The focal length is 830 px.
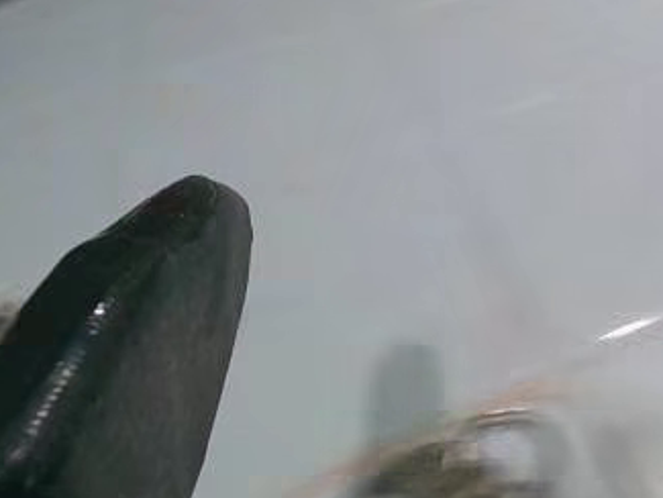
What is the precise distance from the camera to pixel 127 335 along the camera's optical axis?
70 mm

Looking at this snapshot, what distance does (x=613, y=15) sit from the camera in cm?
33.4

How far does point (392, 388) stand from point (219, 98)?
174mm

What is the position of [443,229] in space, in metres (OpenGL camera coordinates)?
(0.032, 0.005, -0.237)

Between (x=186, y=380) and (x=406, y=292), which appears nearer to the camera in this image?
(x=186, y=380)

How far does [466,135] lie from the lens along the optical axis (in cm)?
27.6

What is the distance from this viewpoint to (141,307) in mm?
73

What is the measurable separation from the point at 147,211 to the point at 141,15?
1.205 feet

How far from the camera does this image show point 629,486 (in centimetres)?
16.2

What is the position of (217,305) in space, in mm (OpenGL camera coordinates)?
(-12, -6, -94)

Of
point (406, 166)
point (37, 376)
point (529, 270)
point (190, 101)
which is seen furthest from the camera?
point (190, 101)

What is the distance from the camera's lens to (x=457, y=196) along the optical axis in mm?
249

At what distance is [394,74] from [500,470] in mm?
190

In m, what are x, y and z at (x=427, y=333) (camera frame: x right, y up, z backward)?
(0.024, -0.021, -0.206)

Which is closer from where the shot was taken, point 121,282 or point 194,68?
point 121,282

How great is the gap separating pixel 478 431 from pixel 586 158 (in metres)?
0.110

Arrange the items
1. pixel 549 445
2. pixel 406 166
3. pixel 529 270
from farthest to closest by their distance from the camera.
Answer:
pixel 406 166
pixel 529 270
pixel 549 445

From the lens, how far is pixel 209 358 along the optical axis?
0.091 meters

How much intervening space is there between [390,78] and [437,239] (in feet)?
0.351

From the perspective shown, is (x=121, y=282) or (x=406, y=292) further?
(x=406, y=292)

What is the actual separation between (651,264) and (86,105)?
0.772 feet

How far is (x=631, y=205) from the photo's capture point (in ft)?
0.757

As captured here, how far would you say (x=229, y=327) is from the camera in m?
0.100
